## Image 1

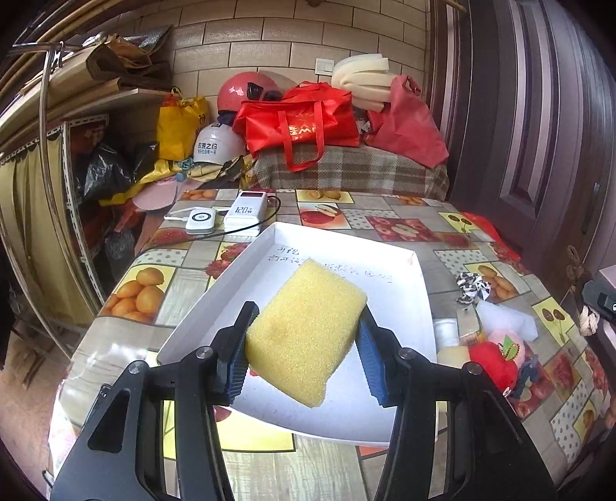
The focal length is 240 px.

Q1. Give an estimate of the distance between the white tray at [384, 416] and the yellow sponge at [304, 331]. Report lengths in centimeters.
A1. 16.4 cm

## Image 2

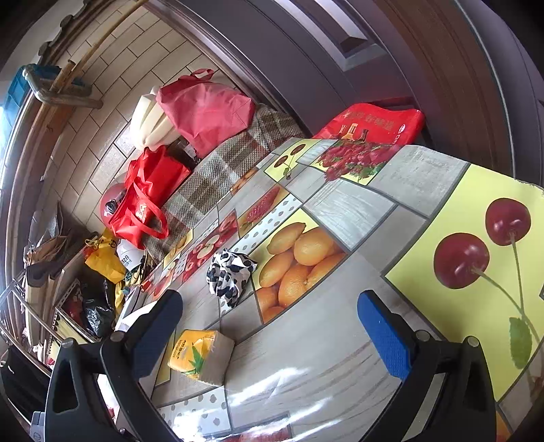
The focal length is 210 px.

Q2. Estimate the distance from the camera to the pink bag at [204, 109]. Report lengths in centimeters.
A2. 57.4 cm

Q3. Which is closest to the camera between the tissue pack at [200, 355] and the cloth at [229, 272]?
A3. The tissue pack

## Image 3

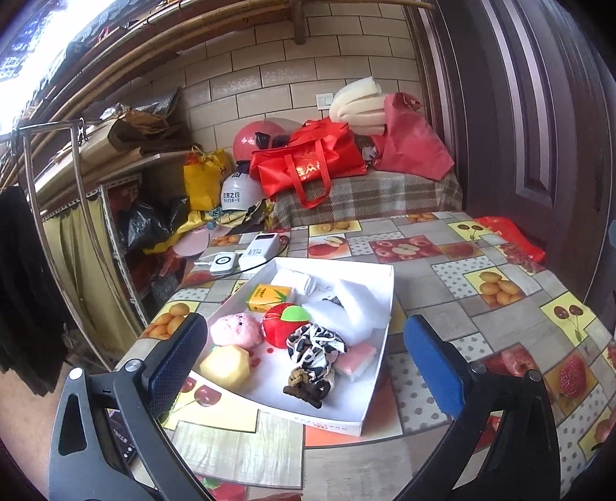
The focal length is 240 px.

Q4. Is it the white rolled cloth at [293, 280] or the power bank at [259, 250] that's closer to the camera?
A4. The white rolled cloth

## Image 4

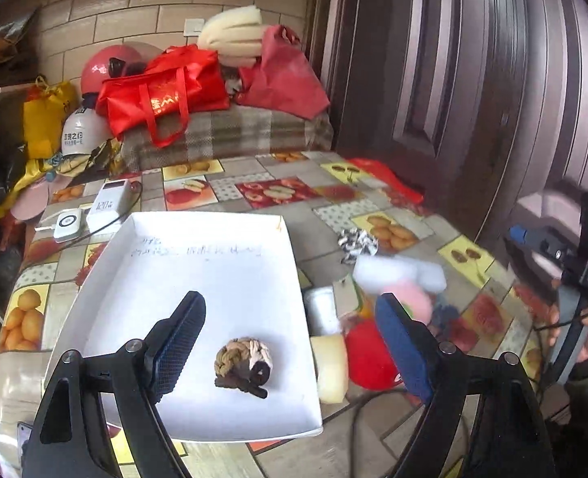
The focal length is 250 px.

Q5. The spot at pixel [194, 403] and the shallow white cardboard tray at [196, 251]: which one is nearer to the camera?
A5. The spot at pixel [194, 403]

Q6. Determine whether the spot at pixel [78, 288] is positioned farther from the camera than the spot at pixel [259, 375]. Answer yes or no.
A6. Yes

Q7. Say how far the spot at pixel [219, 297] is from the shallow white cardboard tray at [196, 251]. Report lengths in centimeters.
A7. 9.3 cm

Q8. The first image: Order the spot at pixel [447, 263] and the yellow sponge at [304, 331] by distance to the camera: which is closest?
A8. The yellow sponge at [304, 331]

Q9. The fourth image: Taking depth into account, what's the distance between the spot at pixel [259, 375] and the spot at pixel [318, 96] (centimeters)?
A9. 78.9 cm

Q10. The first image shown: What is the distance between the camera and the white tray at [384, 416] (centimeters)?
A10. 17.5 cm

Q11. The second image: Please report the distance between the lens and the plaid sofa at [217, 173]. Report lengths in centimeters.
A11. 67.5 cm

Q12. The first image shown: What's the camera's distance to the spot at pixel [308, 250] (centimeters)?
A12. 40.6 cm

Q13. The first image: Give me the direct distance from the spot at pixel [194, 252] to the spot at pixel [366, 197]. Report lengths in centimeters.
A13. 50.8 cm

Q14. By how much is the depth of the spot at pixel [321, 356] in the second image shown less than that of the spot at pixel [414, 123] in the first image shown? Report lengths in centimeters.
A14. 56.9 cm

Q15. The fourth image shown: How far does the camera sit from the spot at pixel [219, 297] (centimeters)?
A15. 30.7 cm

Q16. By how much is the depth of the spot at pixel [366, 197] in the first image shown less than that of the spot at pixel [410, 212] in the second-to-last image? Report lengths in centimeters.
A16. 12.9 cm

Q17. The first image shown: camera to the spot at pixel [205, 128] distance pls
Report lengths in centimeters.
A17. 76.3 cm

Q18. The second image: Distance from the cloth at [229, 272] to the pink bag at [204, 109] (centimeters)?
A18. 58.7 cm

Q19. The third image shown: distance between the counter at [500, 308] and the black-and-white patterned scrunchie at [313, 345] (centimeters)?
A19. 33.0 cm

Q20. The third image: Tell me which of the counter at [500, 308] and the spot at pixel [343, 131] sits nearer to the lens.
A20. The counter at [500, 308]

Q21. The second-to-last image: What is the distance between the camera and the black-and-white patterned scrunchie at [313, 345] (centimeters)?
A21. 24.8 cm

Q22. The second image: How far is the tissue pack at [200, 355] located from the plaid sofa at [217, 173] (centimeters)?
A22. 61.4 cm

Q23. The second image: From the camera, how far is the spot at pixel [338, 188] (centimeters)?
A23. 22.9 cm

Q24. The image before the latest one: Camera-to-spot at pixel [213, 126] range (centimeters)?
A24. 103.3 cm

